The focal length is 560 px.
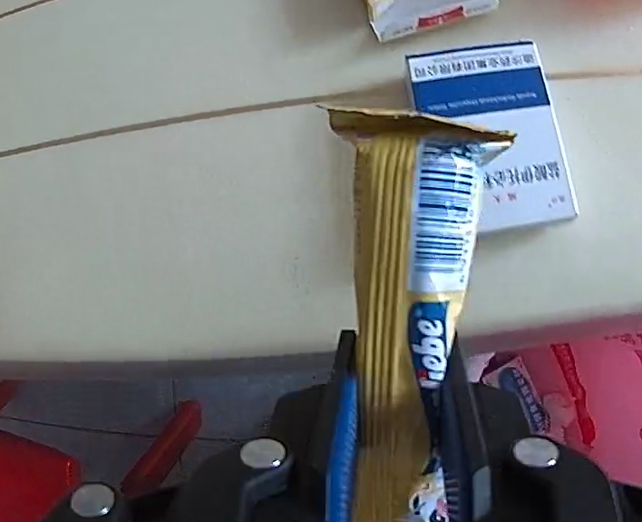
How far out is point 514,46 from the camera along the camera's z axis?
0.744 ft

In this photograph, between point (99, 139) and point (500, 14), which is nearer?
point (500, 14)

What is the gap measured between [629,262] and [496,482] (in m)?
0.20

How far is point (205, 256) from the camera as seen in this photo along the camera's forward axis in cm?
26.2

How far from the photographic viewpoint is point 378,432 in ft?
0.34

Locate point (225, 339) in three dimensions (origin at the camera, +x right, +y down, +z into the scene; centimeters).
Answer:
(-4.5, 3.7, 25.7)

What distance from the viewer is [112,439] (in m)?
0.76

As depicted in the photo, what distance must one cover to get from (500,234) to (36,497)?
514mm

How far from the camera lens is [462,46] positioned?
0.25 metres

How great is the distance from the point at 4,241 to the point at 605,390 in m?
0.61

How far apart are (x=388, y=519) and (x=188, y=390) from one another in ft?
2.23

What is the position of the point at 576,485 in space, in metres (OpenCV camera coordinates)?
(0.034, 0.032, 0.067)

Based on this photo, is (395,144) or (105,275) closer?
(395,144)

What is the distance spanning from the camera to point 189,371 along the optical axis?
26.9cm

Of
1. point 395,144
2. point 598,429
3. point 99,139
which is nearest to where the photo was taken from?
point 395,144

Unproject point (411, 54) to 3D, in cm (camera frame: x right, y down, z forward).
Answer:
(4.3, -10.1, 25.7)

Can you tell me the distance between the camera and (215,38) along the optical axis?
0.27m

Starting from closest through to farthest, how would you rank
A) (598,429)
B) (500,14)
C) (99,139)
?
(500,14) < (99,139) < (598,429)

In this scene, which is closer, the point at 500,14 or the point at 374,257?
the point at 374,257

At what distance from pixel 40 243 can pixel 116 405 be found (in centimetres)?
55.1

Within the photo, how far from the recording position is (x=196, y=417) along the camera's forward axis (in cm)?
72.2

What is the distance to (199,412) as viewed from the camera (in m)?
0.73

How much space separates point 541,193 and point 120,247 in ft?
0.66
